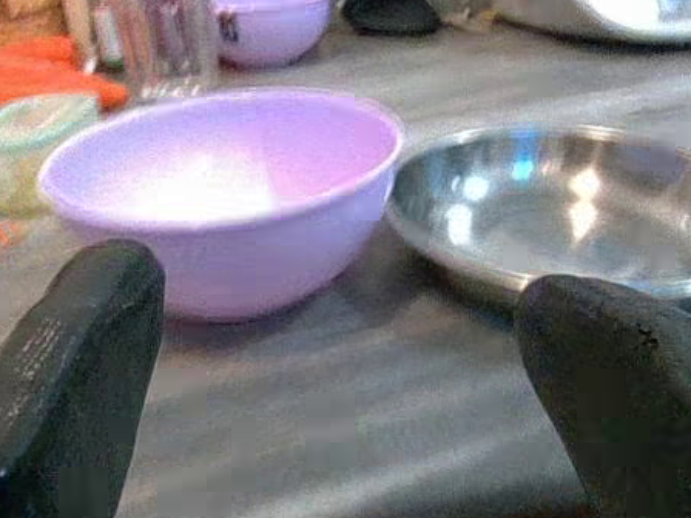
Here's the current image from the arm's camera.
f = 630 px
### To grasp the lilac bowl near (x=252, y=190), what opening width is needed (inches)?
roughly 4.5 inches

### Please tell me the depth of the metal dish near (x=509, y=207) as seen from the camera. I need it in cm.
roughly 30.2 centimeters

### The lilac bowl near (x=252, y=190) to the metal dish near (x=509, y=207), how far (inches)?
roughly 4.9 inches

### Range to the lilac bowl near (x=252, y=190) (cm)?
roughly 30.8 centimeters

